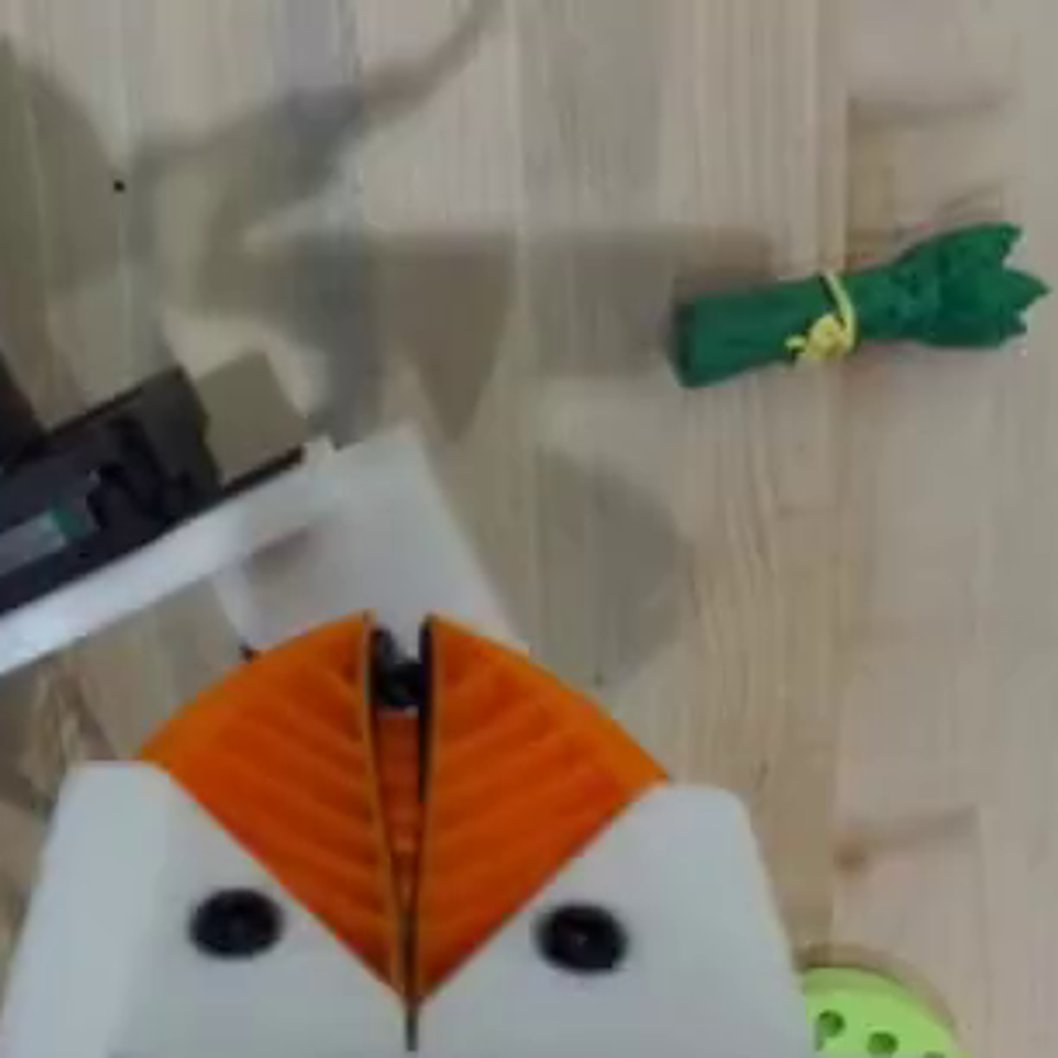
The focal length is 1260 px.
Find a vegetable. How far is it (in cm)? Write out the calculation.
Position in the image: (855, 305)
Opposite edges: (675, 327), (1038, 278)
Apparent size = √((1038 - 675)² + (327 - 278)²) = 366 px
Actual size ≈ 9.8 cm
Depth = focal length × actual size / apparent size = 1260 × 9.8 / 366 = 33.7 cm
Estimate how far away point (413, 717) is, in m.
0.17
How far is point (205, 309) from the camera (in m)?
0.37
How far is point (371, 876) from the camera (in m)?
0.13
